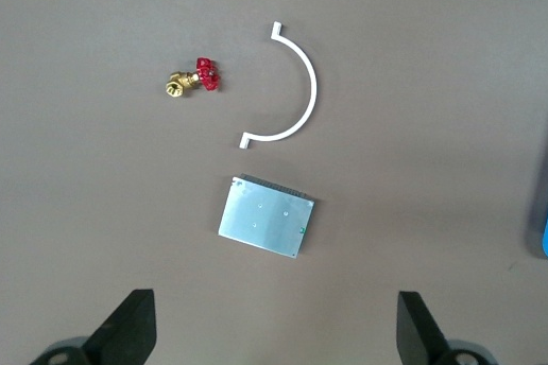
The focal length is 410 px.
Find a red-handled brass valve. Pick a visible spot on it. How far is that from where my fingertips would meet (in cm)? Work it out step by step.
Where the fingertips would meet: at (275, 313), depth ≈ 16.4 cm
Red-handled brass valve: at (207, 76), depth ≈ 60.5 cm
Forward = object depth − fingertip depth = 60.5 − 16.4 = 44.1 cm
Right of the fingertips ≈ -12.8 cm
Down from the fingertips ≈ -18.2 cm
Distance = √(forward² + right² + down²) = √(44.1² + (-12.8)² + (-18.2)²) = 49.4 cm
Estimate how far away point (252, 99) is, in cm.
64.9
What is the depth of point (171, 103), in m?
0.656
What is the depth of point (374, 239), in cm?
67.7
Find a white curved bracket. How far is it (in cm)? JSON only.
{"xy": [247, 137], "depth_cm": 63.8}
